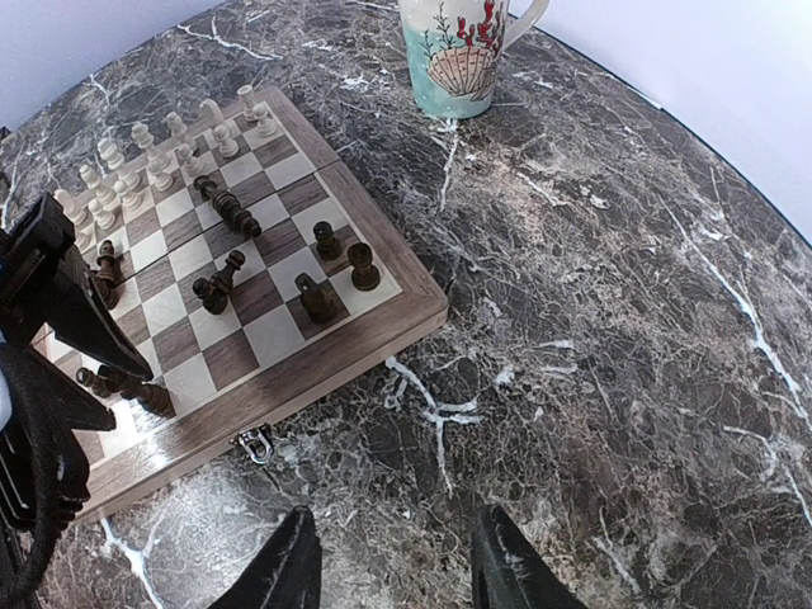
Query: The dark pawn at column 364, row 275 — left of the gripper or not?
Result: Yes.
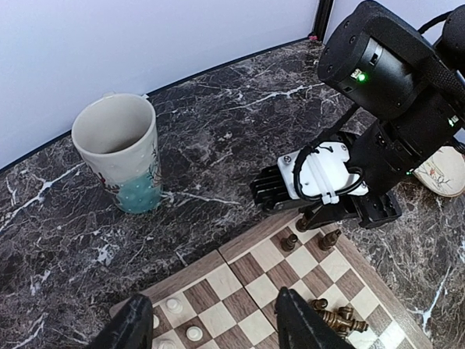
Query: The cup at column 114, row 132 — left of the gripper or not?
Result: Yes.
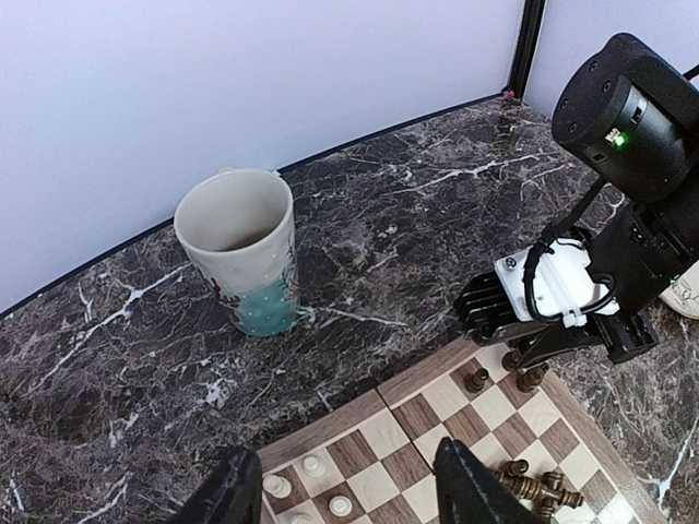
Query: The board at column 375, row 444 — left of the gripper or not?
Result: No.
